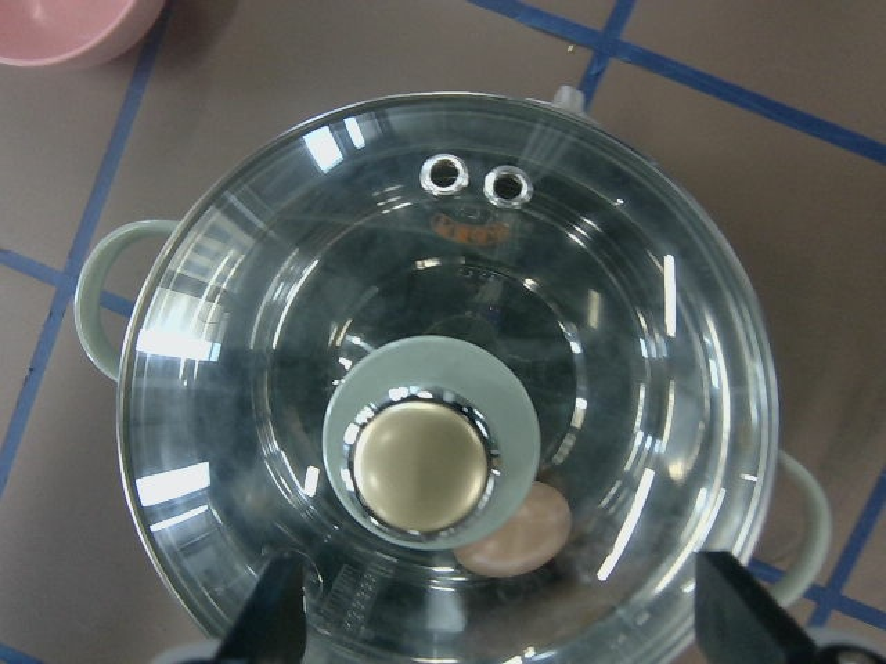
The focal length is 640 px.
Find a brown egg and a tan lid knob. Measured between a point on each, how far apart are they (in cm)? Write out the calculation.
Brown egg: pixel (530, 538), depth ≈ 29.5 cm
Tan lid knob: pixel (420, 455), depth ≈ 17.1 cm
Difference in the image plane ≈ 7.8 cm
Depth difference = 29.5 - 17.1 = 12.4 cm
Total distance = √(difference in the image plane² + depth difference²) = √(7.8² + 12.4²) = 14.6 cm
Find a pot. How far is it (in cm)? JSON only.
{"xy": [447, 307], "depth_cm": 31.8}
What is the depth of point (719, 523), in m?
0.24
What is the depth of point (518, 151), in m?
0.25
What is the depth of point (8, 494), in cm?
39.6
